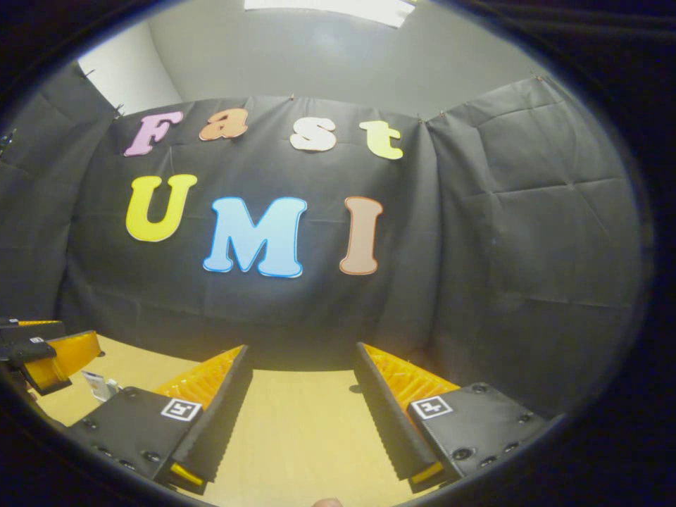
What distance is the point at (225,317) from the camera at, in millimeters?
622 millimeters
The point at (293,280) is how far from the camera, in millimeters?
687 millimeters
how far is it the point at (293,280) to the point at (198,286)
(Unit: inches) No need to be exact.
12 inches
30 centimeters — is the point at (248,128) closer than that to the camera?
no
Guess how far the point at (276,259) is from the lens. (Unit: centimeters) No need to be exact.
68 centimeters
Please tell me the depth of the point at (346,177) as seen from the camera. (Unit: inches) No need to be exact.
30 inches
